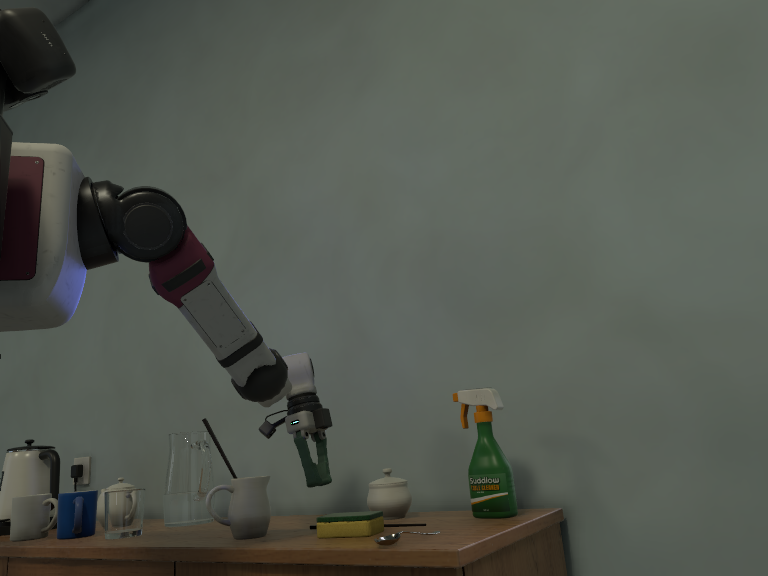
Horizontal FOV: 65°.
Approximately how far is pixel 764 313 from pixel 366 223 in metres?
0.866

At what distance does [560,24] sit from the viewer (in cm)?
132.0

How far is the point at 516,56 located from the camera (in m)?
1.364

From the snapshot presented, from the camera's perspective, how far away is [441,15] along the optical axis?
1500mm

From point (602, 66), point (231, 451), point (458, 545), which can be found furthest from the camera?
point (231, 451)

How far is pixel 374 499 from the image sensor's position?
45.66 inches

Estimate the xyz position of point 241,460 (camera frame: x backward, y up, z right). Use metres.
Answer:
(-1.577, -0.452, -0.373)

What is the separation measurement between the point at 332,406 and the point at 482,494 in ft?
1.672

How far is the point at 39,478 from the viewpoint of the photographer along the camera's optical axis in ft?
5.307

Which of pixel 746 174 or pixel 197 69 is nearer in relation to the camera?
pixel 746 174

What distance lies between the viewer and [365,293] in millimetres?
1464

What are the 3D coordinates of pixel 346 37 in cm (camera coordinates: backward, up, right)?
(-166.2, 69.2, -10.4)

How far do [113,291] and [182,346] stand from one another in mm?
424

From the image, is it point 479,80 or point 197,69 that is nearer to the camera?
point 479,80

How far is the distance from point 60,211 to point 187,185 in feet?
4.144

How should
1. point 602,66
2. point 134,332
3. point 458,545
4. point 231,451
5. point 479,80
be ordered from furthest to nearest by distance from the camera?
point 134,332 > point 231,451 > point 479,80 > point 602,66 > point 458,545

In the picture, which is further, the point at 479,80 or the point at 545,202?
the point at 479,80

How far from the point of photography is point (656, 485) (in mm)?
1053

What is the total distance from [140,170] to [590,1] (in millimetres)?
1514

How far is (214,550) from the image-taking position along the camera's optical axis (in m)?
0.955

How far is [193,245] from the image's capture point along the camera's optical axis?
81.5cm

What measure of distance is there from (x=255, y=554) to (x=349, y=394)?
0.556m

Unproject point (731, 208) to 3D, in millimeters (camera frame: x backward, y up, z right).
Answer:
(-1071, 142, 619)
